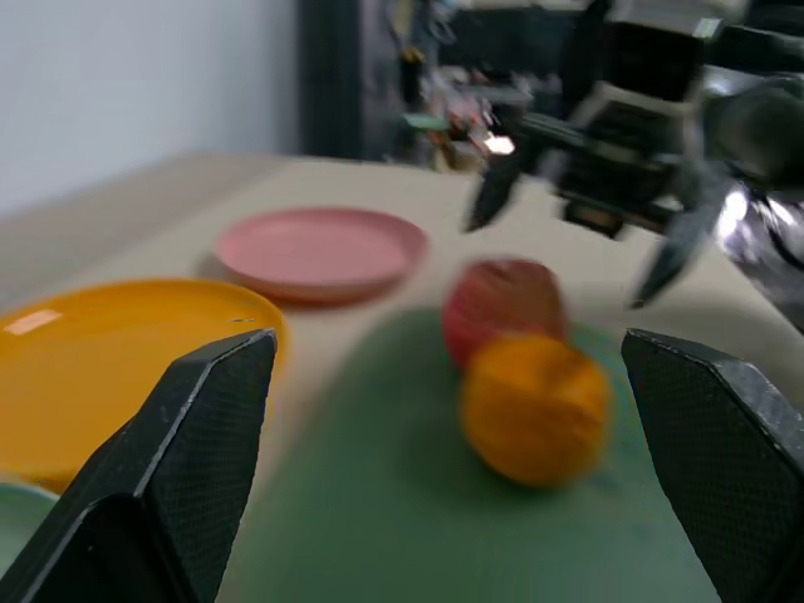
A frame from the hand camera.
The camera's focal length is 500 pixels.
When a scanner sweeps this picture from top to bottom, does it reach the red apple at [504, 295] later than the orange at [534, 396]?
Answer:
No
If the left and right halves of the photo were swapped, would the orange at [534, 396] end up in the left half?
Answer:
Yes
